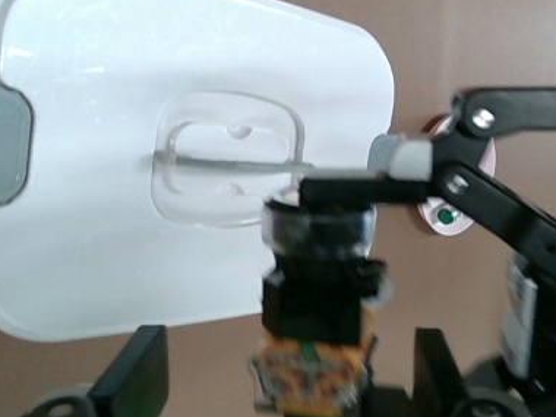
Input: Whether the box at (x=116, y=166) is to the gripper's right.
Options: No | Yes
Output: No
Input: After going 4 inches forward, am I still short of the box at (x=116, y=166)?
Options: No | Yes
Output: Yes
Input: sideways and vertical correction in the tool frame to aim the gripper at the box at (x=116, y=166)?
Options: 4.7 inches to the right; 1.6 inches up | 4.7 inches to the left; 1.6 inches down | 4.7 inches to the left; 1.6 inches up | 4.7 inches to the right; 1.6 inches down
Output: 4.7 inches to the left; 1.6 inches up
